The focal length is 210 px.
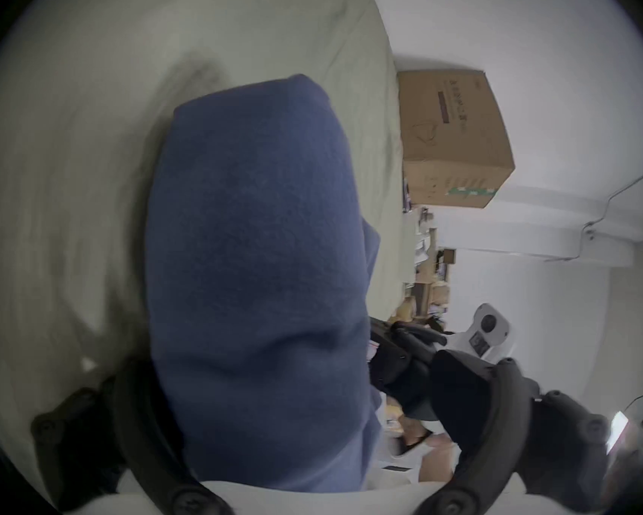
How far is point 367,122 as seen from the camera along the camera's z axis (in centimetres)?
24.5

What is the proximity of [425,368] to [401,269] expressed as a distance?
72.7 cm

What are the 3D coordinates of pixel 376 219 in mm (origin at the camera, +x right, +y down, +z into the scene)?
(84, -57, 315)

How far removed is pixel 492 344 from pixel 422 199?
116.1cm

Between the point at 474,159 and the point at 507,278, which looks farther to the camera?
the point at 507,278

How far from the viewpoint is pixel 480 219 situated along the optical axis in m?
2.449

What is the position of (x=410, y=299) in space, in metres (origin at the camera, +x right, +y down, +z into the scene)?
(0.809, 0.382, 1.817)

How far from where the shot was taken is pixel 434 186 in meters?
0.921

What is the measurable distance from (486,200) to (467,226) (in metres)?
1.997

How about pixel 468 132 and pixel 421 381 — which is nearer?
pixel 421 381

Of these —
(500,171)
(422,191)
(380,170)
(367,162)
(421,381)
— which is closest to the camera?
(421,381)

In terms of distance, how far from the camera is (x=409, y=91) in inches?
30.05

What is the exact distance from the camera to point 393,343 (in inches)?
5.20

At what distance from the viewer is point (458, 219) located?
2.571 meters

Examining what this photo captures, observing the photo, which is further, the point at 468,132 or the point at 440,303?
the point at 440,303

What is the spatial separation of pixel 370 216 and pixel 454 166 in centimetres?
70.3

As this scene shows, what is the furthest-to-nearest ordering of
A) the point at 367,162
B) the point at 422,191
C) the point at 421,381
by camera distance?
1. the point at 422,191
2. the point at 367,162
3. the point at 421,381

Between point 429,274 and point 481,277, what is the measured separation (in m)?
1.571

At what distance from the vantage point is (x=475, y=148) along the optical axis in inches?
25.10

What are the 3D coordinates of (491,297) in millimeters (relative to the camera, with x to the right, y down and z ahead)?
(2447, 591, 2418)

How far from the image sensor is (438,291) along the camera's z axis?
2350 mm

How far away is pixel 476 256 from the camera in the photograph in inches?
101.36

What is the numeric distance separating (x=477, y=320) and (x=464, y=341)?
2.1 cm
